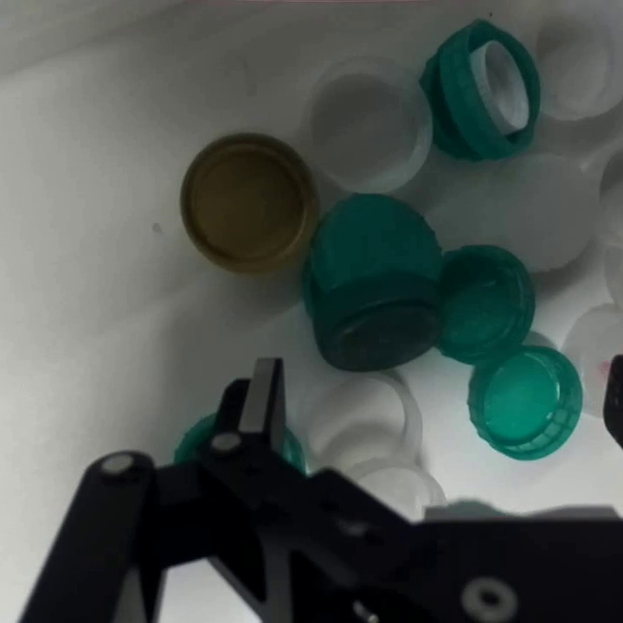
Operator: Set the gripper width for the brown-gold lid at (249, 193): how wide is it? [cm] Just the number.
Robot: 4.0
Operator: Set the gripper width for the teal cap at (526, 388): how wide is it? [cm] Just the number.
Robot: 4.1
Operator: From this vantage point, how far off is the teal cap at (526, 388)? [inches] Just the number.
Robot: 8.4
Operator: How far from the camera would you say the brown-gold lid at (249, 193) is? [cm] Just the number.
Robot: 17.6
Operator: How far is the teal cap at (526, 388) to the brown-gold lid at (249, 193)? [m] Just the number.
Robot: 0.119
